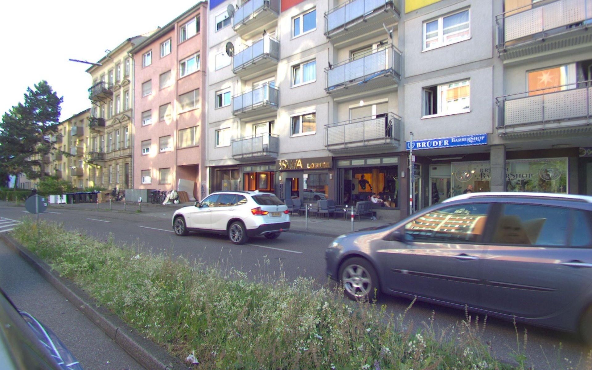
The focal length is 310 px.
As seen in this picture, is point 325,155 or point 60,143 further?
point 60,143

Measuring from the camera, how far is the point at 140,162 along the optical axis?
102ft

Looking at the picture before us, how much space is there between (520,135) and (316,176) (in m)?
9.22

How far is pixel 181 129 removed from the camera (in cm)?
2555

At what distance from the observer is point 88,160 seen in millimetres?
38217

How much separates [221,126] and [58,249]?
17.1 meters

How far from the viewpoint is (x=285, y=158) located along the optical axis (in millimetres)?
18221

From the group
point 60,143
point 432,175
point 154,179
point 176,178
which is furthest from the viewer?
point 60,143

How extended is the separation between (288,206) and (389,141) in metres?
6.65

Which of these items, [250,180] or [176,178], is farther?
[176,178]

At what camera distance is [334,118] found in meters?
16.2

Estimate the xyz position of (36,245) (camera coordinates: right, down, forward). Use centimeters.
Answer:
(-587, 138, 709)

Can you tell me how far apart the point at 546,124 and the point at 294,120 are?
38.3 feet

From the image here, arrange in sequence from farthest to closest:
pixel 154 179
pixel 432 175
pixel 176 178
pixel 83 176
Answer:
1. pixel 83 176
2. pixel 154 179
3. pixel 176 178
4. pixel 432 175

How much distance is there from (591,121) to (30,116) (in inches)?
2064

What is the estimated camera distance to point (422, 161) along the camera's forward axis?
607 inches

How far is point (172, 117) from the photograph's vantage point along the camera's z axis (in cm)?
2716

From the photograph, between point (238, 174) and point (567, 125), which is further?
point (238, 174)

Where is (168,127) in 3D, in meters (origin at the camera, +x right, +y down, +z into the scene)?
(-10.98, -4.90, 27.57)

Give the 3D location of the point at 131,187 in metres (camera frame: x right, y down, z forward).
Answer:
(-16.84, 0.32, 32.32)

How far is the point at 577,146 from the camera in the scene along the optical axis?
12133 millimetres

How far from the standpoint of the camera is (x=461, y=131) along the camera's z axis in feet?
39.8

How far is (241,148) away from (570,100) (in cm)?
1549
